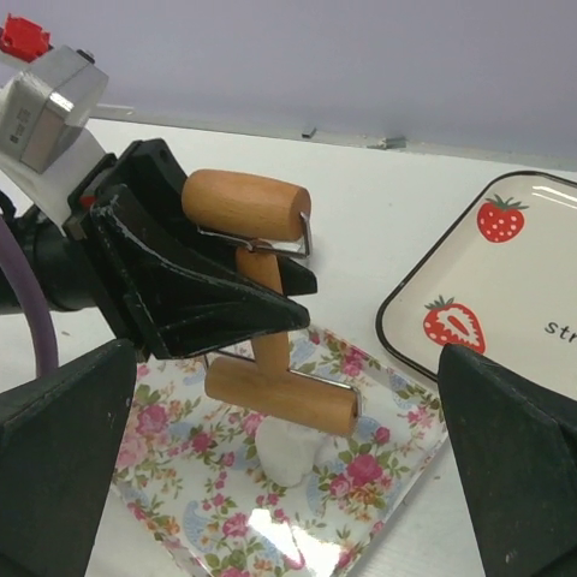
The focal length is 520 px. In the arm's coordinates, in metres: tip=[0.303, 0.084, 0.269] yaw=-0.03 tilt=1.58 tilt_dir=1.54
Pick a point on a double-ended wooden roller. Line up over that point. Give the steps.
Double-ended wooden roller: at (254, 208)
Spot straight below the gripper: (374, 569)
Offset right in the image ≈ -0.024 m
Offset up in the image ≈ 0.106 m
Image right, in the arm's axes = (cos(yaw), sin(yaw)) = (cos(-0.03), sin(-0.03)) = (1.000, -0.030)
Image up, in the arm's axes = (-sin(yaw), cos(yaw)) = (0.030, 1.000)
Move = offset right * image right + offset up * image up = -0.024 * (1.000, -0.030) + 0.106 * (0.030, 1.000) = (-0.021, 0.107) m
New position = tip + move = (0.303, 0.084) + (-0.021, 0.107) = (0.282, 0.191) m
Distance to move = sqrt((-0.021)^2 + 0.107^2) = 0.109 m
Lined up before the move (within 0.02 m)? 0.109 >= 0.02, so no
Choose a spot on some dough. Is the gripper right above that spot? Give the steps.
Dough: at (286, 448)
Spot straight below the gripper: (374, 569)
Offset right in the image ≈ -0.061 m
Offset up in the image ≈ 0.090 m
Image right, in the arm's axes = (cos(yaw), sin(yaw)) = (cos(-0.03), sin(-0.03)) = (1.000, -0.030)
Image up, in the arm's axes = (-sin(yaw), cos(yaw)) = (0.030, 1.000)
Move = offset right * image right + offset up * image up = -0.061 * (1.000, -0.030) + 0.090 * (0.030, 1.000) = (-0.058, 0.092) m
New position = tip + move = (0.303, 0.084) + (-0.058, 0.092) = (0.245, 0.176) m
Distance to move = sqrt((-0.058)^2 + 0.092^2) = 0.109 m
Lined up (within 0.02 m)? 0.109 >= 0.02, so no
